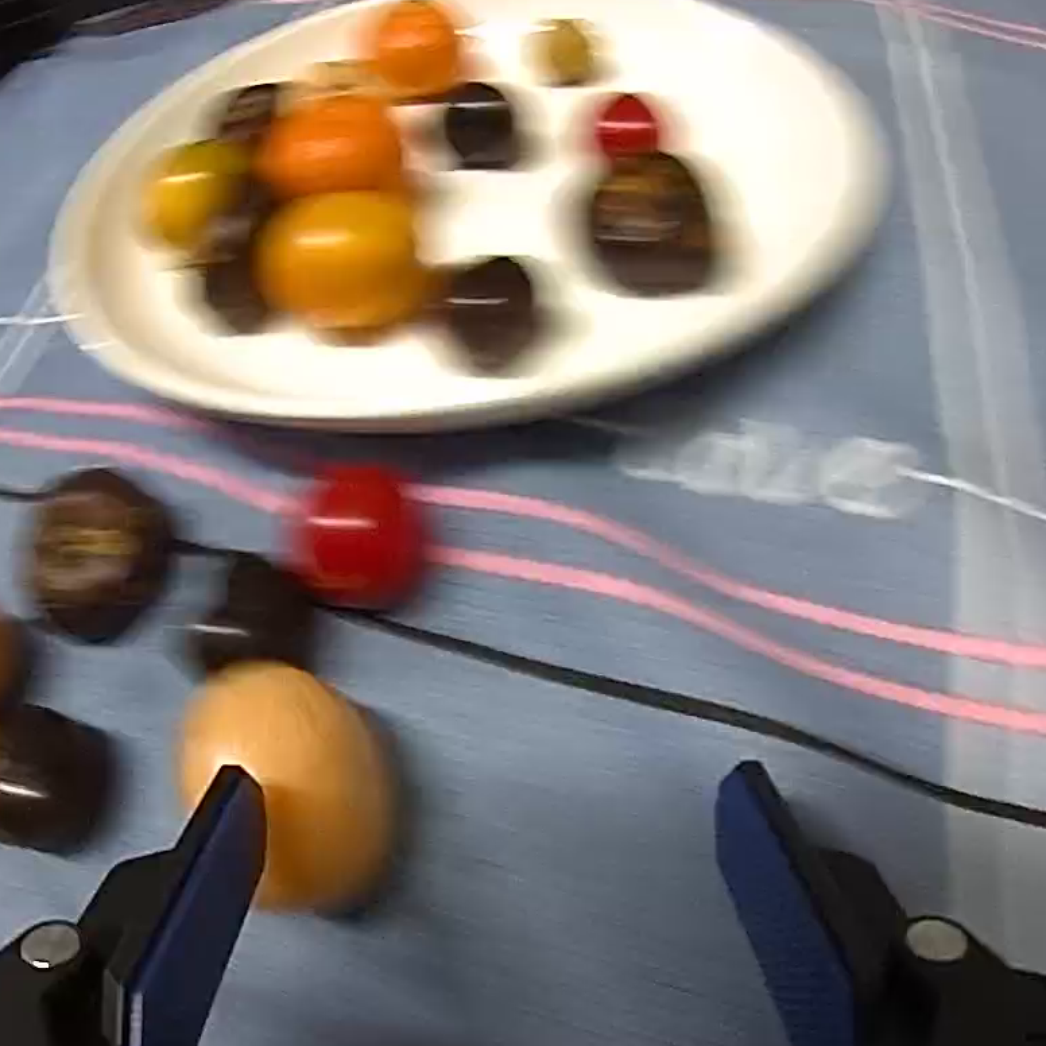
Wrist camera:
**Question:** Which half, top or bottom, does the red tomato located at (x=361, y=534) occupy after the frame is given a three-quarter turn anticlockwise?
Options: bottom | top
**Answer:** top

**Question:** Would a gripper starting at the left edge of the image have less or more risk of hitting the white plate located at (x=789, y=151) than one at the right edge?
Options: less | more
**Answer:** less

